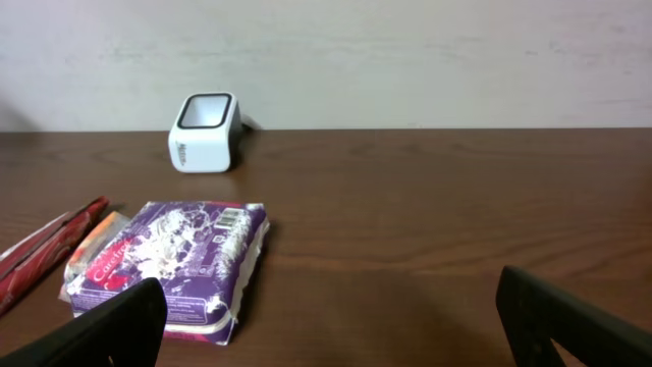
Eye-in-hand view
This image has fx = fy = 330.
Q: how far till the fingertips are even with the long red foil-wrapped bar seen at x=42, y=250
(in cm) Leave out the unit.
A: 19.2
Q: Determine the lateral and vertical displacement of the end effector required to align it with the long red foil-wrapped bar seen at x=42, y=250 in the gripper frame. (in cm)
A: left by 27.8; down by 12.4
